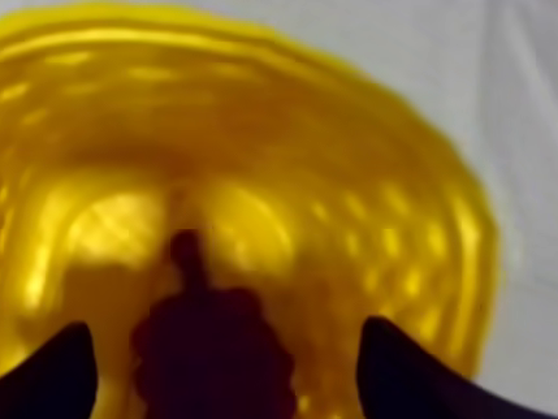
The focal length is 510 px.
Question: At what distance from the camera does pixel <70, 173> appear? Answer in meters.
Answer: Somewhere near 0.191 m.

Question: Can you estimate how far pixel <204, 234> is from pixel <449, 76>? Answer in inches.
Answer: Roughly 6.2 in in a straight line.

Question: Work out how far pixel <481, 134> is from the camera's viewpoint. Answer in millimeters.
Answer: Roughly 262 mm.

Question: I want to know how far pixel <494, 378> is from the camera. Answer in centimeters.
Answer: About 25.6 cm from the camera.

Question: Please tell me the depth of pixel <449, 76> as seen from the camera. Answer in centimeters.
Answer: It's roughly 25.9 cm from the lens.

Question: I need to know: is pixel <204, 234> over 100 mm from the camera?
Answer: Yep.

